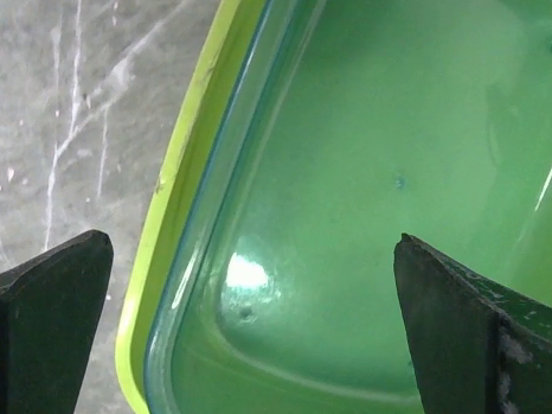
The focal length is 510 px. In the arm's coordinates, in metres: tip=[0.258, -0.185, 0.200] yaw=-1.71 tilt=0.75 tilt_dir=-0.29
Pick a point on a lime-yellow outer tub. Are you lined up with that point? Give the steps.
Lime-yellow outer tub: pixel (239, 12)
Spot straight below the gripper: (230, 188)
Error right in the image: about 0.005 m
Error up in the image: about 0.081 m
Image right, in the arm's axes = (cos(yaw), sin(yaw)) = (cos(-1.71), sin(-1.71)) = (-0.139, -0.990)
Image up, in the arm's axes = (-sin(yaw), cos(yaw)) = (0.990, -0.139)
Move = error right * image right + error up * image up = 0.005 * (-0.139, -0.990) + 0.081 * (0.990, -0.139) = (0.079, -0.016) m
New position = tip + move = (0.258, -0.185) + (0.079, -0.016) = (0.337, -0.201) m
Distance to move = sqrt(0.079^2 + (-0.016)^2) = 0.081 m
Lined up (within 0.02 m)? 0.081 >= 0.02, so no
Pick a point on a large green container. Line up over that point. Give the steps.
Large green container: pixel (496, 75)
Spot straight below the gripper: (230, 188)
Error right in the image: about 0.179 m
Error up in the image: about 0.060 m
Image right, in the arm's axes = (cos(yaw), sin(yaw)) = (cos(-1.71), sin(-1.71)) = (-0.139, -0.990)
Image up, in the arm's axes = (-sin(yaw), cos(yaw)) = (0.990, -0.139)
Move = error right * image right + error up * image up = 0.179 * (-0.139, -0.990) + 0.060 * (0.990, -0.139) = (0.035, -0.186) m
New position = tip + move = (0.258, -0.185) + (0.035, -0.186) = (0.293, -0.371) m
Distance to move = sqrt(0.035^2 + (-0.186)^2) = 0.189 m
Lined up already (within 0.02 m)? 0.189 >= 0.02, so no
